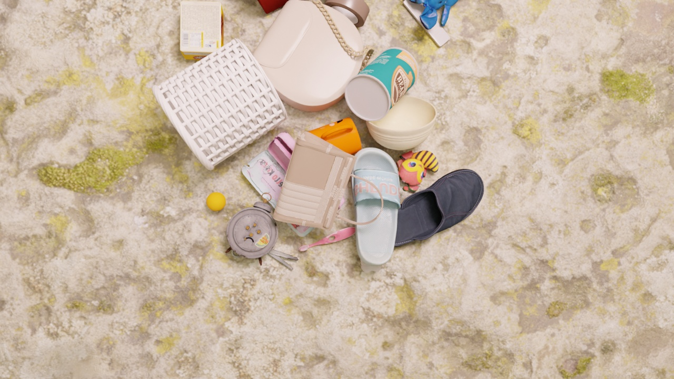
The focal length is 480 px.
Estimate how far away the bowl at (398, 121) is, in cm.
102.3
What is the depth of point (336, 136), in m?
0.97
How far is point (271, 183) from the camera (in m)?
0.96
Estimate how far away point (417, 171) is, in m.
1.04
